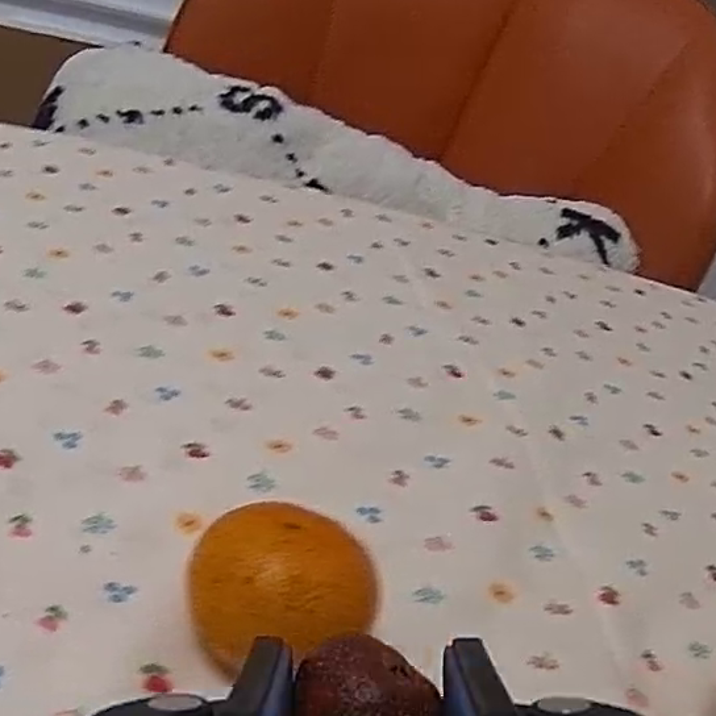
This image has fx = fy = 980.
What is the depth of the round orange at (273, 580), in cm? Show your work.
Real size ≈ 4.0 cm
Edge pixels: (189, 603), (367, 556)
Apparent size = √((367 − 189)² + (603 − 556)²) = 184 px
Depth = focal length × real size / apparent size = 980 × 4.0 / 184 = 21.3 cm
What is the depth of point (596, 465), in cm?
35.3
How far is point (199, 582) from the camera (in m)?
0.208
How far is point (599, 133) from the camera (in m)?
0.761
